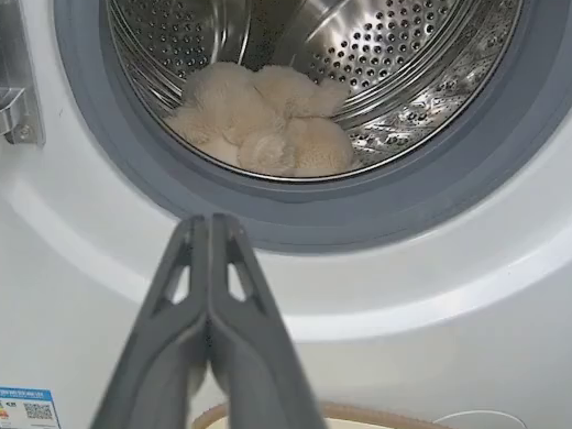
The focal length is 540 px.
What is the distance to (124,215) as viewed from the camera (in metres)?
0.411

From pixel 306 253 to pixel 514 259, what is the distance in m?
0.163

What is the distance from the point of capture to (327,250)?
0.440 meters

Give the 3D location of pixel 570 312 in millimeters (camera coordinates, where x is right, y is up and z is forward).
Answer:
(226, -79, 459)

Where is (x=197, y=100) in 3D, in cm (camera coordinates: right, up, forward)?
(-9.1, 11.3, 52.7)

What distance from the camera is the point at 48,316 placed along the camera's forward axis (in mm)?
443

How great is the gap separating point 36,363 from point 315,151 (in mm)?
335

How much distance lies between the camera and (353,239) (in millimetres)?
428

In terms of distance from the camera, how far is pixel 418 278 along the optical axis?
0.456 m

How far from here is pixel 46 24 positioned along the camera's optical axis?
1.055ft

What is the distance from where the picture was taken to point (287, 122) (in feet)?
1.787

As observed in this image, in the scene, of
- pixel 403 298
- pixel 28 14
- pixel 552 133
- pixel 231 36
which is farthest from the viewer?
pixel 231 36

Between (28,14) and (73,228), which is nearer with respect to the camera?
(28,14)

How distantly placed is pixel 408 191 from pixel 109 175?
0.761 feet

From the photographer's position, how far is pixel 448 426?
1.795 feet

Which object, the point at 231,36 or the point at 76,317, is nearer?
the point at 76,317

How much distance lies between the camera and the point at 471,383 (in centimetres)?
50.9

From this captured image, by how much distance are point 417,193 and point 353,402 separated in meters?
0.218

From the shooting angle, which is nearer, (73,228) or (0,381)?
(73,228)

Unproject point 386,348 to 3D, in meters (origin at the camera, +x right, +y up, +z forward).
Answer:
(0.083, -0.115, 0.476)

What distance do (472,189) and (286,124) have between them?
0.678ft

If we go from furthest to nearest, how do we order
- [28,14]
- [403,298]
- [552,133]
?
[403,298] > [552,133] > [28,14]

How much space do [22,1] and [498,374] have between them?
0.484 m
